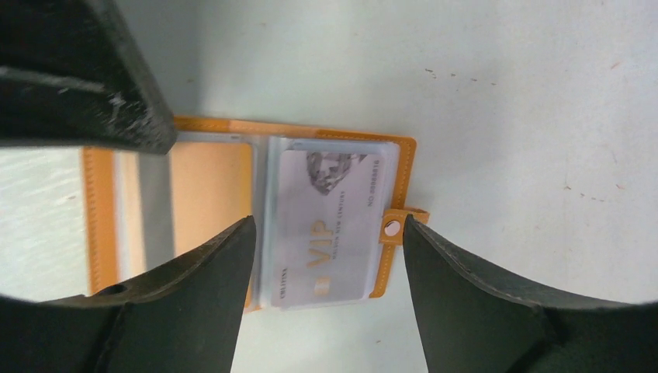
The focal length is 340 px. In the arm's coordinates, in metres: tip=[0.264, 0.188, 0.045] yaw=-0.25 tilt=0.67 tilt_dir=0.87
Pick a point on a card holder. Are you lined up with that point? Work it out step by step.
Card holder: pixel (179, 194)
Spot straight below the gripper: (314, 208)
Gap right in the image ≈ -0.061 m
Gap up in the image ≈ 0.013 m
Image right, in the arm's axes = (cos(yaw), sin(yaw)) = (cos(-0.25), sin(-0.25)) = (0.969, -0.247)
Image up, in the arm's axes = (-sin(yaw), cos(yaw)) = (0.247, 0.969)
Move = gap right · image right + gap up · image up = -0.061 · (0.969, -0.247) + 0.013 · (0.247, 0.969) = (-0.056, 0.028) m
Target = tip + move = (0.264, 0.188) + (-0.056, 0.028) = (0.208, 0.216) m
Distance to move = √((-0.056)² + 0.028²) = 0.063 m
Lined up (within 0.02 m)? 0.063 ≥ 0.02, so no
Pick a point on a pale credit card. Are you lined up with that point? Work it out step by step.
Pale credit card: pixel (330, 193)
Spot straight below the gripper: (314, 208)
Gap right in the image ≈ 0.008 m
Gap up in the image ≈ 0.007 m
Image right, in the arm's axes = (cos(yaw), sin(yaw)) = (cos(-0.25), sin(-0.25)) = (0.969, -0.247)
Image up, in the arm's axes = (-sin(yaw), cos(yaw)) = (0.247, 0.969)
Move = gap right · image right + gap up · image up = 0.008 · (0.969, -0.247) + 0.007 · (0.247, 0.969) = (0.009, 0.005) m
Target = tip + move = (0.264, 0.188) + (0.009, 0.005) = (0.273, 0.193) m
Distance to move = √(0.009² + 0.005²) = 0.010 m
Lined up (within 0.02 m)? 0.010 < 0.02, so yes
